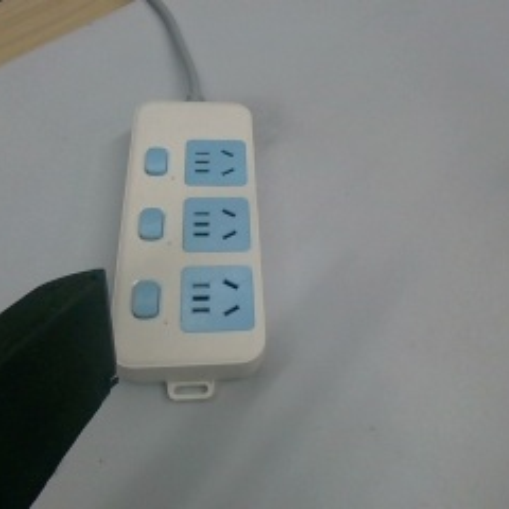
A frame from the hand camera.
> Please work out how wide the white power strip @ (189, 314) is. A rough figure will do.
About 0.07 m across.
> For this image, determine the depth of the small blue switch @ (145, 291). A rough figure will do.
The depth is 0.22 m.
